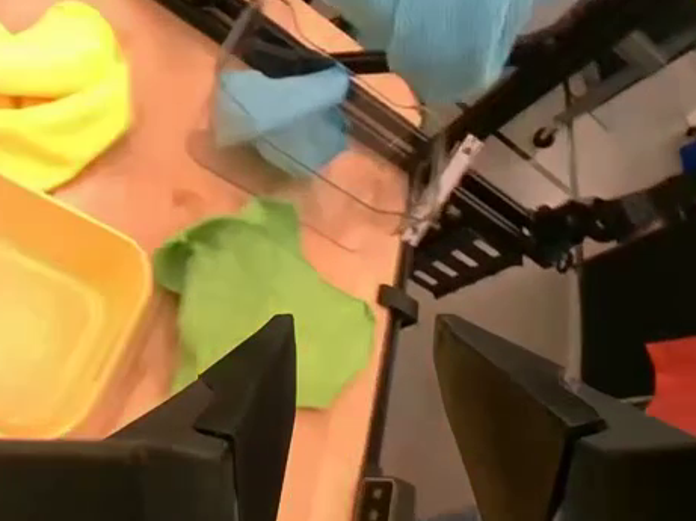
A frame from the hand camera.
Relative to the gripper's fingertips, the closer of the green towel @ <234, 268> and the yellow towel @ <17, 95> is the green towel.
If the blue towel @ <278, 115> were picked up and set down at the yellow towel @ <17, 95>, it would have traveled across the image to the left.
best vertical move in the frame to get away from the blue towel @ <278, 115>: down
